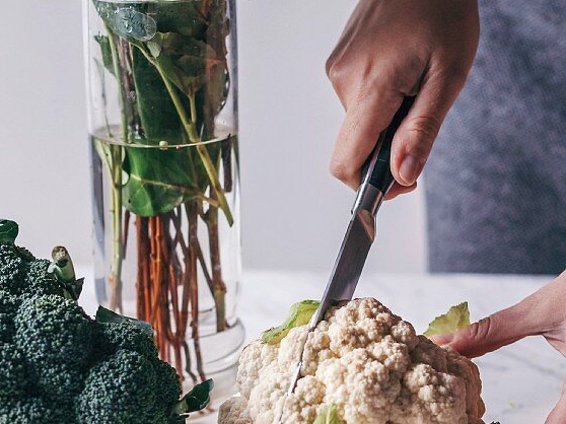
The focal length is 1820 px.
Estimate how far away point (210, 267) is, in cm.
117.4
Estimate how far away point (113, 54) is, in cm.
110.9
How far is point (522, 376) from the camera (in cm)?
128.4
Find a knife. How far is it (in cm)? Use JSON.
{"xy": [349, 250], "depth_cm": 107.0}
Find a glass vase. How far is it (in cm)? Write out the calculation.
Position in the image: (166, 171)
Opposite edges: (153, 0), (187, 382)
Size in the image = √((187 - 153)² + (382 - 0)²) = 384 px
Physical size ≈ 23.9 cm
Depth = focal length · physical size / size in the image = 1820 · 23.9 / 384 = 113.3 cm
